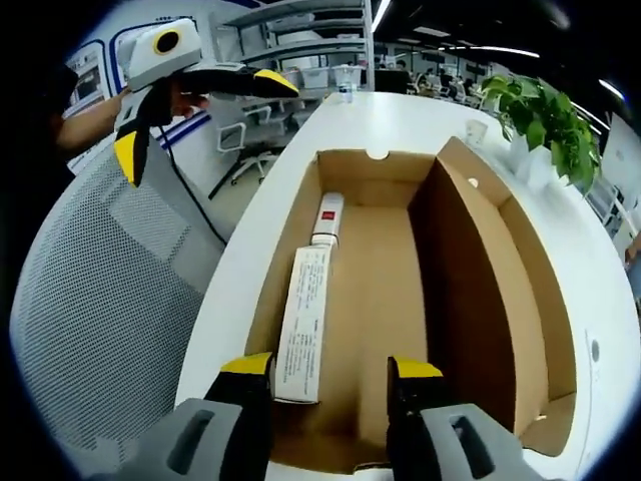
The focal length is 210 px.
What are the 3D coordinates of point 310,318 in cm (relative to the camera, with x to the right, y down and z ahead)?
(-1.3, 4.0, 13.5)

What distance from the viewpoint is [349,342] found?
18.2 cm

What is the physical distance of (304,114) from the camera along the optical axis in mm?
1982

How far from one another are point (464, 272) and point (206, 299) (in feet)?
0.897

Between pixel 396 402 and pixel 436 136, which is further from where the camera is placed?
pixel 436 136

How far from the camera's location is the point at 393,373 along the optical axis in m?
0.090

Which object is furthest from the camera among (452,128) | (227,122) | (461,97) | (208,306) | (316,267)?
(461,97)

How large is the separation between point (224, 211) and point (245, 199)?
0.212 m

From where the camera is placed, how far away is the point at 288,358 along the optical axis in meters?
0.119

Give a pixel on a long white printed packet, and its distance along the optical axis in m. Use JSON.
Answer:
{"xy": [303, 336], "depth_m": 0.128}

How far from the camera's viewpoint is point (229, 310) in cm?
21.2

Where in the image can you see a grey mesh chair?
[100, 291]

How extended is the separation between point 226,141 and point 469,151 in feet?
6.485

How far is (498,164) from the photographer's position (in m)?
0.405

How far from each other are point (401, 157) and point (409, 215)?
8.4 cm

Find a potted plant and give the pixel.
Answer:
(541, 110)

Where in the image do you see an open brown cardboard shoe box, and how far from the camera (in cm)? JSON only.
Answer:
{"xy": [374, 291], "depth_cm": 21.3}

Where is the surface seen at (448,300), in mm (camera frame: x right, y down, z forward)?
(111, 40, 175)

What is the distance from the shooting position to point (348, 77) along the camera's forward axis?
0.756 m

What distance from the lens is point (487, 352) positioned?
0.103 m

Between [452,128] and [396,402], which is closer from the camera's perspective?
[396,402]
